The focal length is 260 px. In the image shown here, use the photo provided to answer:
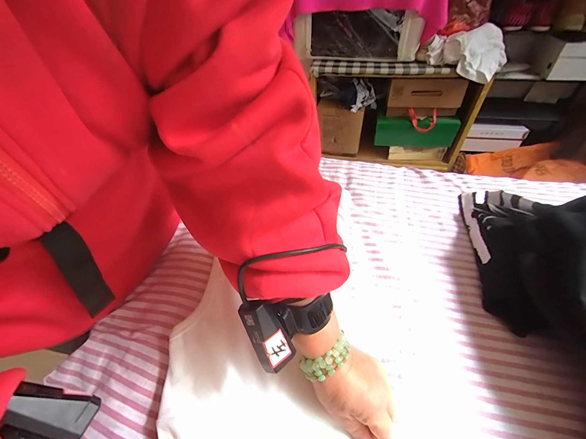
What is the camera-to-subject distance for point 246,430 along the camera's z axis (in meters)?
0.29

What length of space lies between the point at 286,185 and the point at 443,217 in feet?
1.43

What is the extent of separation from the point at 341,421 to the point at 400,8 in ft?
3.85

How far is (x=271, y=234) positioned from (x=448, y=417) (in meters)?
0.32

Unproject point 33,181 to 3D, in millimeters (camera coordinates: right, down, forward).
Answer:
(-161, -24, 159)

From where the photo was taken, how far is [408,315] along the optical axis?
39.2cm

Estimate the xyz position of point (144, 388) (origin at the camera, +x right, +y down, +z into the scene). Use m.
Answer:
(-0.190, 0.216, 0.328)

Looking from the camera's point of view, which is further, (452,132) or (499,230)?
(452,132)

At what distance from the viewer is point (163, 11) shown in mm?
145

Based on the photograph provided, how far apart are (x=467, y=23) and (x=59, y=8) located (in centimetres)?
125.4

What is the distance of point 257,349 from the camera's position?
10.13 inches

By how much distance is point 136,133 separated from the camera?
21.6cm

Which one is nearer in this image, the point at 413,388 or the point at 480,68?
the point at 413,388

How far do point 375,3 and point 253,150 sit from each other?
108.2cm

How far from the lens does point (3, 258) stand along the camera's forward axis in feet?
0.79

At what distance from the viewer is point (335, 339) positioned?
0.29 meters

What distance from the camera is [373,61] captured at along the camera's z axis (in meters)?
1.05

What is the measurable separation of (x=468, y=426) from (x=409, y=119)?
1138 mm

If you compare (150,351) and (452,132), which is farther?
(452,132)

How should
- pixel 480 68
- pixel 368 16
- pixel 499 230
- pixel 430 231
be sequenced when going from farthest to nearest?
pixel 368 16
pixel 480 68
pixel 430 231
pixel 499 230

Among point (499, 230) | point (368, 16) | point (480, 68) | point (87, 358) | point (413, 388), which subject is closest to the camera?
point (413, 388)

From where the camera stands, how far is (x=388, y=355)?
1.160 ft

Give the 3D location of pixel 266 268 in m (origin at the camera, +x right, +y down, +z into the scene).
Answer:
(-0.025, 0.045, 0.236)
